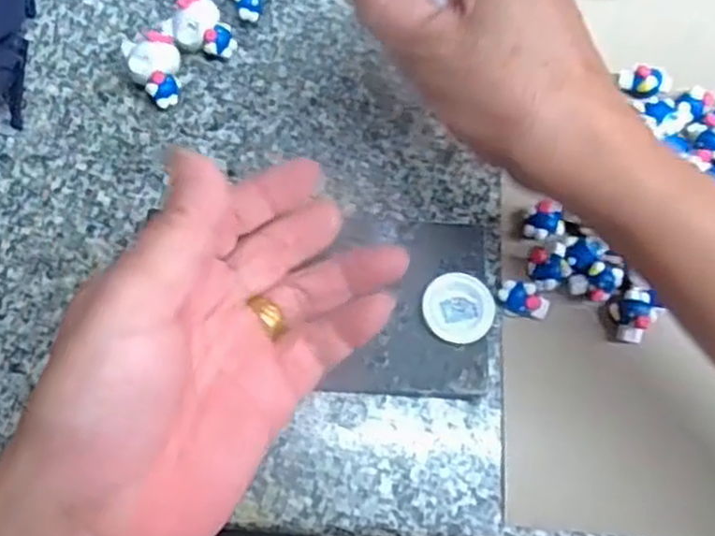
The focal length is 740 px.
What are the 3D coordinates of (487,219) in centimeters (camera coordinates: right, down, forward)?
(5.9, -2.3, 35.5)

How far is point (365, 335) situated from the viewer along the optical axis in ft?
0.84

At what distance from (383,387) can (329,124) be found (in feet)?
0.43

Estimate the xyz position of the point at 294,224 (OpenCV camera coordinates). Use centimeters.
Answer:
(-2.4, -1.6, 27.7)

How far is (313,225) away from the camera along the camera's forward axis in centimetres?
28.1

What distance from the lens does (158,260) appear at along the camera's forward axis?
207mm

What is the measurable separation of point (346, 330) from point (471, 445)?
10.4cm

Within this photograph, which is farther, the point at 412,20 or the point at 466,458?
the point at 466,458

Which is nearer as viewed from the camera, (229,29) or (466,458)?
(466,458)

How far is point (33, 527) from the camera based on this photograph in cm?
18.7

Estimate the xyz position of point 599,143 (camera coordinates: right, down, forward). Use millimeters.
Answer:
(76, -40, 249)

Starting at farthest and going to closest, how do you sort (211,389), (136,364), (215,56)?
(215,56) → (211,389) → (136,364)

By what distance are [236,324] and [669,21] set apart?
289mm

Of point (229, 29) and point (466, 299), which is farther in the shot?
point (229, 29)

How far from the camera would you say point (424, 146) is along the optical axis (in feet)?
1.19

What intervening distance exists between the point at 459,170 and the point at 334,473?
0.497 feet

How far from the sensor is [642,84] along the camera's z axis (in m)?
0.37

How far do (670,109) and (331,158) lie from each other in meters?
0.16

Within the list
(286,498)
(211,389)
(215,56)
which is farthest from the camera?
(215,56)

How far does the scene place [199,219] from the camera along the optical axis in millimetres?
218

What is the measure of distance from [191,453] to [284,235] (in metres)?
0.09

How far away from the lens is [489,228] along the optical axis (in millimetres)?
355

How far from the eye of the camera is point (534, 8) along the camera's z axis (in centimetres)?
25.1
